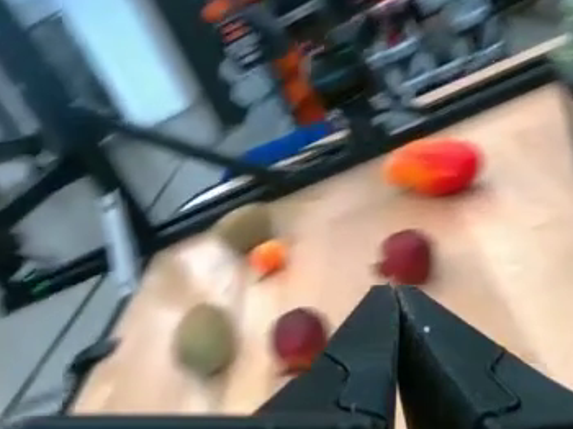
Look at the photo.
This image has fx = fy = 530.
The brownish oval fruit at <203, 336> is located 38.2 centimetres from the end effector's fingertips.
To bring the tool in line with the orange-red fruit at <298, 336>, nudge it left.
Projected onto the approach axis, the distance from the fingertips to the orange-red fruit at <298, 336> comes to 24.7 centimetres.
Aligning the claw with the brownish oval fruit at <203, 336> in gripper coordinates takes 12.9 centimetres to the left and 20.2 centimetres down.
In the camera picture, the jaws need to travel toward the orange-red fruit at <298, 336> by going down.
